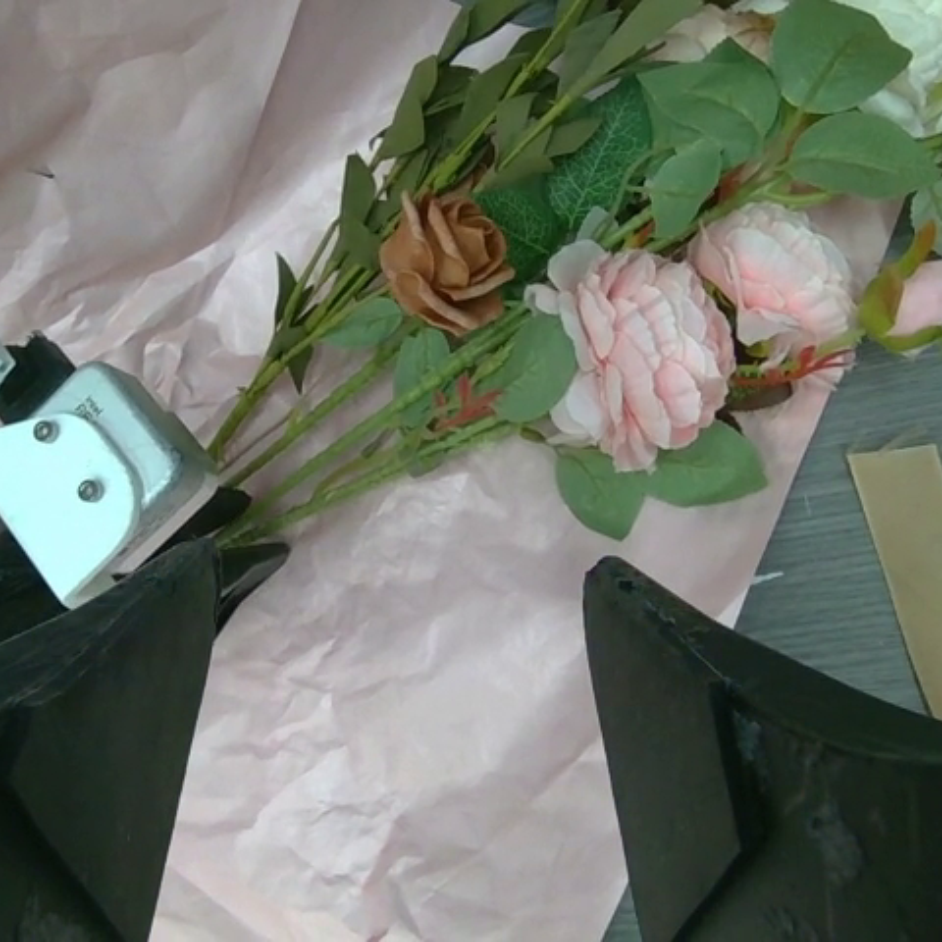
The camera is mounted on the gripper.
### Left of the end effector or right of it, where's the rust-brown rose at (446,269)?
Right

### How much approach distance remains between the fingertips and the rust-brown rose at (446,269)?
5.3 in

